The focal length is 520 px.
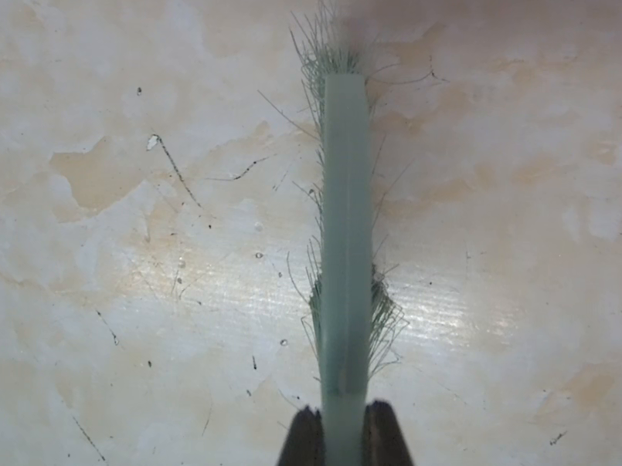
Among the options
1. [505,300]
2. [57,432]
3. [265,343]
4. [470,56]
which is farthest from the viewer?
[57,432]

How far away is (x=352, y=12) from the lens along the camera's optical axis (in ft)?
0.639

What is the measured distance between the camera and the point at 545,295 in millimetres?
218

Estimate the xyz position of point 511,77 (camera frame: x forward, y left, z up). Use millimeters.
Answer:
(192, -78, 58)

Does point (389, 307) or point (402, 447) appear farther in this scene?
point (389, 307)

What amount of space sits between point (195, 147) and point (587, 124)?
16.1 centimetres

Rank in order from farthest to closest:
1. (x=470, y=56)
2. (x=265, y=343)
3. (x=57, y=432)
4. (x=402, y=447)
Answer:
(x=57, y=432)
(x=265, y=343)
(x=470, y=56)
(x=402, y=447)

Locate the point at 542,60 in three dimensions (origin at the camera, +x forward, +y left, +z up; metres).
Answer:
(0.188, -0.090, 0.063)

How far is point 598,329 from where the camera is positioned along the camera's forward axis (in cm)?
21.9

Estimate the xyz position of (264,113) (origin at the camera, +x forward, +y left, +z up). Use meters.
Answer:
(0.214, 0.019, 0.048)

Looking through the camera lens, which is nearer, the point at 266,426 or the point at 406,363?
the point at 406,363

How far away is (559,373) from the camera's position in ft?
0.748

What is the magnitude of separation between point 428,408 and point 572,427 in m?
0.062

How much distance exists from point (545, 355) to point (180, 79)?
0.620 ft

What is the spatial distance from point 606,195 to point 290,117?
0.131m

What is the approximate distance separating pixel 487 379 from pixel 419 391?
3.0 cm

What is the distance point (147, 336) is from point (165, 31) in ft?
0.428

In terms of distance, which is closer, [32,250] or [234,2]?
[234,2]

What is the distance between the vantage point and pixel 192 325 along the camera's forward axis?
25.0cm

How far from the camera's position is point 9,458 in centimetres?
29.3

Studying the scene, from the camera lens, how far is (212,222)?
23.3 cm

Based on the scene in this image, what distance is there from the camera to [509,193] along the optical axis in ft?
0.679

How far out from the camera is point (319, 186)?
21.9 centimetres
